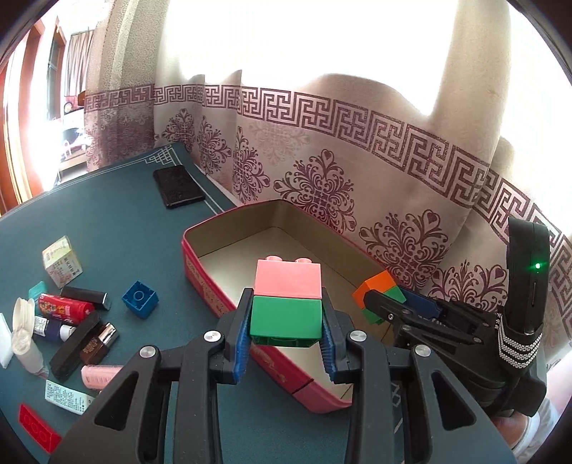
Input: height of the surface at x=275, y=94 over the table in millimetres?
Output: Around 209 millimetres
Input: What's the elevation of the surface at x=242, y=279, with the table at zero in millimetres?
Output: Around 0 millimetres
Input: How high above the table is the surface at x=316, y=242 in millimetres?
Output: Around 22 millimetres
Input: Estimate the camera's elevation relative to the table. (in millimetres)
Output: Around 228 millimetres
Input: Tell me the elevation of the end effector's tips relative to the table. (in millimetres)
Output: Around 118 millimetres
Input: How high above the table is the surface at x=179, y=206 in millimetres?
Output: Around 0 millimetres
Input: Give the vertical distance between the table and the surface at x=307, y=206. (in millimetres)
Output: Around 56 millimetres
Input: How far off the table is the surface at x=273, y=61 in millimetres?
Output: Around 260 millimetres
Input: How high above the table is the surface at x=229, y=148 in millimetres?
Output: Around 75 millimetres
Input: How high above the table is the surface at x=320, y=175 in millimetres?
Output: Around 113 millimetres
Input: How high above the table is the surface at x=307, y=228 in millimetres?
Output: Around 33 millimetres
